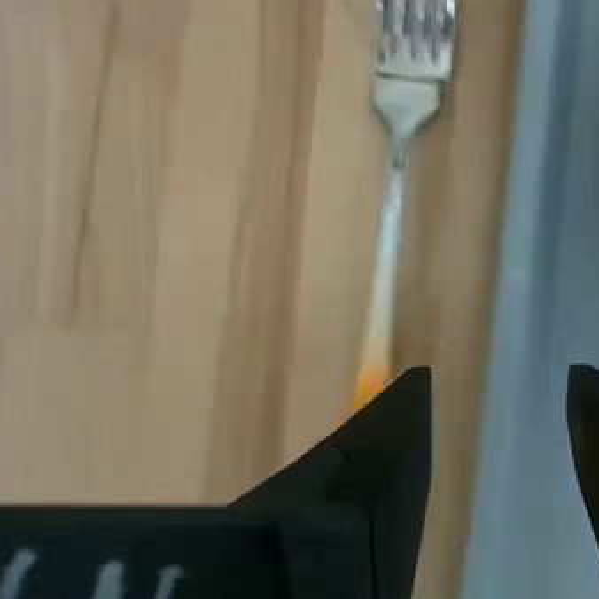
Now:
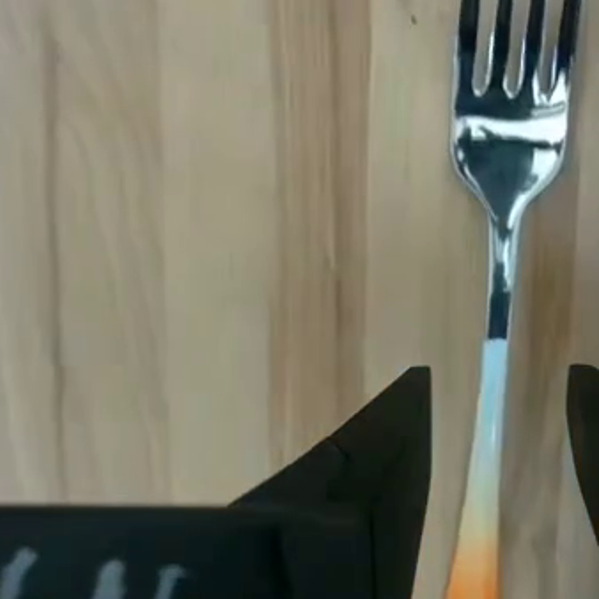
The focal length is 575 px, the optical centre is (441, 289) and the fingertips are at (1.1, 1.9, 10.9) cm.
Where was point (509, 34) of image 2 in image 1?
[411, 20]
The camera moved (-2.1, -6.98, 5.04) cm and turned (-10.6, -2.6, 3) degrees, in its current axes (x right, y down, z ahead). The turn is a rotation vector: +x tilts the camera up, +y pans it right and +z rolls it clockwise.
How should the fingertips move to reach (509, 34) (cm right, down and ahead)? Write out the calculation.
Match in image 1: (411, 20)
Lens distortion: small
With the camera's turn undone = (411, 20) rotated by (10.6, 2.6, -3) degrees = (417, -121)
Parallax in y = -121 - 34 = -155 px
Pixels from centre = -121 - 289 = -410 px
Depth = (focal length × move down - pixels from centre × move ahead) / parallax = (575 × (-6.98) - (-410) × 5.04) / (-155) = (-4013.5 - (-2066.4)) / (-155) = -1947.1 / (-155) = 12.6 cm
Right of the camera = (x - centre x) × depth / focal length = (509 - 441) × 12.6 / 575 = 1.5 cm
Down from the camera = (y - centre y) × depth / focal length = (34 - 289) × 12.6 / 575 = -5.6 cm
Offset = (right, down, depth) - fingertips = (1.5, -5.6, 12.6) - (1.1, 1.9, 10.9) = (0.4, -7.5, 1.7) cm
Between the fingers? no
